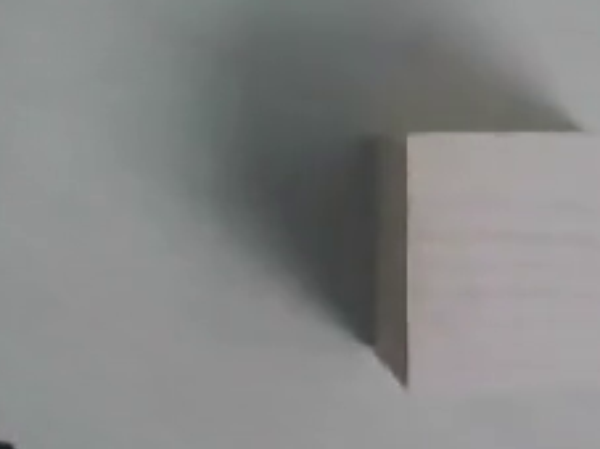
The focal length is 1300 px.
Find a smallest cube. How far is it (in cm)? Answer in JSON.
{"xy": [522, 241], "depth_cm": 19.0}
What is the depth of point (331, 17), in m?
0.230
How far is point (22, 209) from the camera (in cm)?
22.5
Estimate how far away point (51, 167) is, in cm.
22.5
